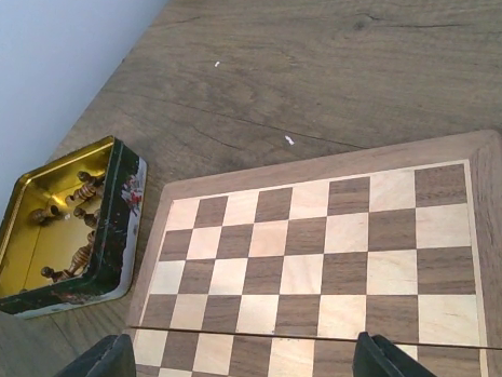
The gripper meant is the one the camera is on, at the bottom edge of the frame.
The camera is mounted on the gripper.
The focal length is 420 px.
Prompt: The board at x=338, y=246, relative to the gripper: left side or right side?
Response: right

Prompt: What forward advance puts the fingertips level with the board at x=338, y=246, in mm?
Response: 183

